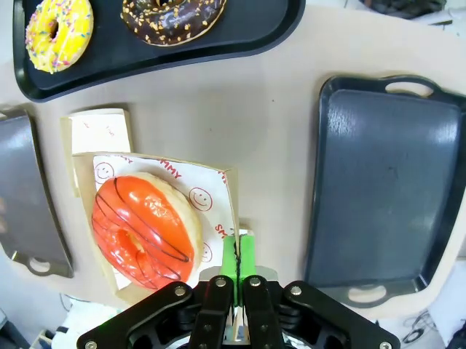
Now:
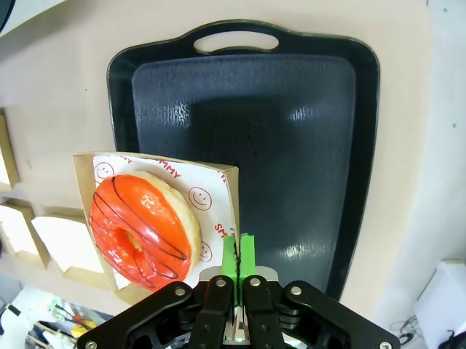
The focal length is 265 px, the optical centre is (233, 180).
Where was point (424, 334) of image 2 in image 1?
[437, 326]
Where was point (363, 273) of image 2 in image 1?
[445, 253]
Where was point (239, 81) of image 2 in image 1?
[405, 116]
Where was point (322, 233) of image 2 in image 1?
[431, 223]
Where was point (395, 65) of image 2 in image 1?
out of view
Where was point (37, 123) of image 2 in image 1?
[192, 127]
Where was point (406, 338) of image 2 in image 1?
[417, 334]
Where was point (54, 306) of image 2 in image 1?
hidden
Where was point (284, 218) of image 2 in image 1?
[413, 214]
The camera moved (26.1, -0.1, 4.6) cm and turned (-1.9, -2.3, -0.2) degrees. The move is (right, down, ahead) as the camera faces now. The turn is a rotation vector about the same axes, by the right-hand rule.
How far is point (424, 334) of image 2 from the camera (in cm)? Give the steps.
Match in image 1: (437, 326)
Lens distortion: too large to triangulate
Depth by eye ≈ 124.2 cm
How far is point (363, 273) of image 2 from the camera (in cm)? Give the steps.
Match in image 1: (445, 253)
Lens distortion: too large to triangulate
Depth by eye ≈ 34.9 cm
